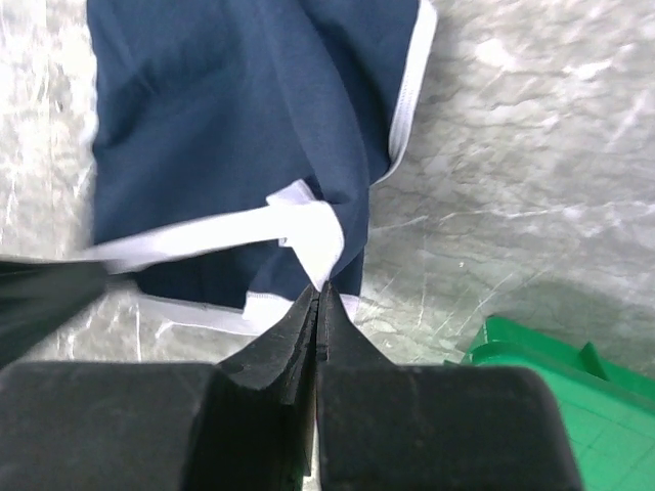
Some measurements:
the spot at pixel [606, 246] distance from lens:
20.1 cm
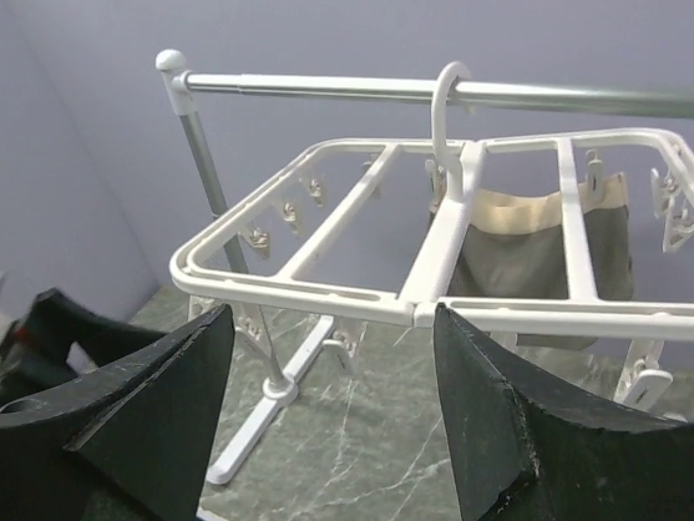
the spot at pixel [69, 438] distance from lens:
6.5 cm
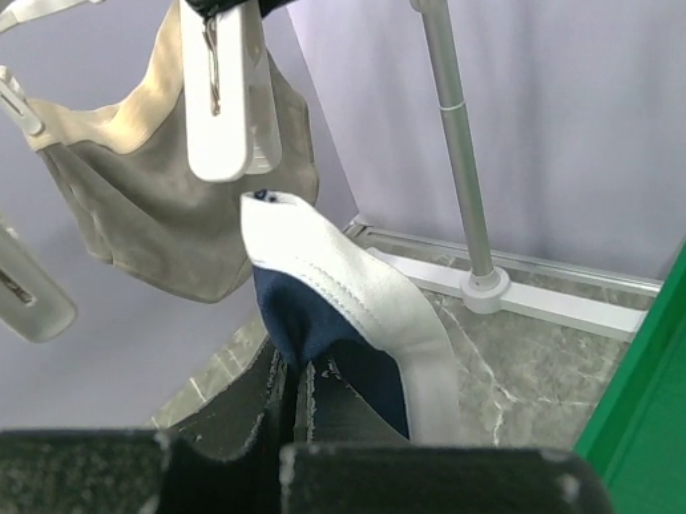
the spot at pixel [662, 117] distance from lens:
51.4 cm
